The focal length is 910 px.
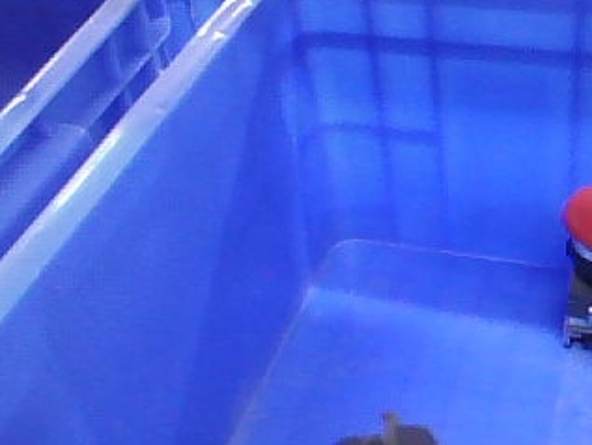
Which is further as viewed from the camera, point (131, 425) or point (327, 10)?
point (327, 10)

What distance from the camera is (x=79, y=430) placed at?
29.6 centimetres

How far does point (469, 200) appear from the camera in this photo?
42.8 centimetres

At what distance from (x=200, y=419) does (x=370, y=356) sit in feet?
0.292

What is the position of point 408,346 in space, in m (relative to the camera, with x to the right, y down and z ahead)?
(0.052, 0.057, 0.418)

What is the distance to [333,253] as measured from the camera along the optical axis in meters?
0.469

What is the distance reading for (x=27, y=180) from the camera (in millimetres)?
330

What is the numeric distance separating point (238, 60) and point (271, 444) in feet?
0.528

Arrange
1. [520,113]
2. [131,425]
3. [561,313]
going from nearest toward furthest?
[131,425] < [520,113] < [561,313]

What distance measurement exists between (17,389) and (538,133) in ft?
0.769

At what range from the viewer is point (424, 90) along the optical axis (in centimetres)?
39.6

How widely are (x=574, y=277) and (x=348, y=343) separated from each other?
11.0 cm

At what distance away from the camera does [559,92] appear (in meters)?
0.370

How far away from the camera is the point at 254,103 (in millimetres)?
380

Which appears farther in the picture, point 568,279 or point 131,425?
point 568,279

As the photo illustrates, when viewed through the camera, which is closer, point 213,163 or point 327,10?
point 213,163

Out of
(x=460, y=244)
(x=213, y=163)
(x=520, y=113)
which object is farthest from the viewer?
(x=460, y=244)

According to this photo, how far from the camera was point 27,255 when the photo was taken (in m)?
0.276

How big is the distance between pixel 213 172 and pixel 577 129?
153 mm

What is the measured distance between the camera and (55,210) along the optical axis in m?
0.290

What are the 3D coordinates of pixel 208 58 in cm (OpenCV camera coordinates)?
(-3.2, -6.0, 34.6)

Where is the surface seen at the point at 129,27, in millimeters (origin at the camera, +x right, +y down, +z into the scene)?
(-68, -80, 390)

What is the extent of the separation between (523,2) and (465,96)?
5.2 cm
